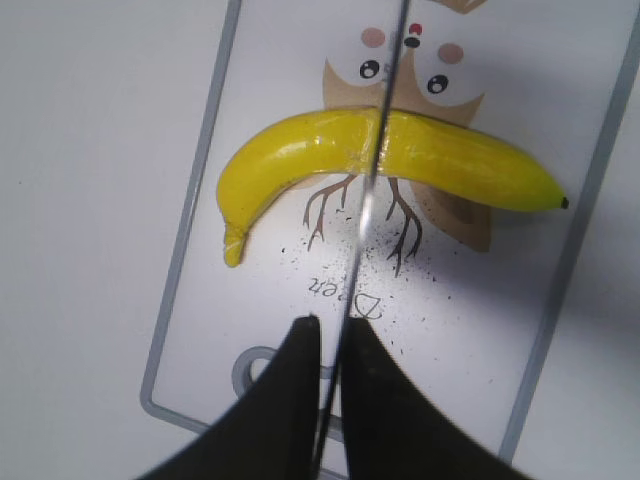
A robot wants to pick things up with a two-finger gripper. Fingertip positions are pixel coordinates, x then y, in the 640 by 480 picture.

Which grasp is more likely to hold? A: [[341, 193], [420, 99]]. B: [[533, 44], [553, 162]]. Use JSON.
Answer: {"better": "A", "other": "finger_hits_object"}

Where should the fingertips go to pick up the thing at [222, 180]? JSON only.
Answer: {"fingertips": [[352, 91], [374, 199]]}

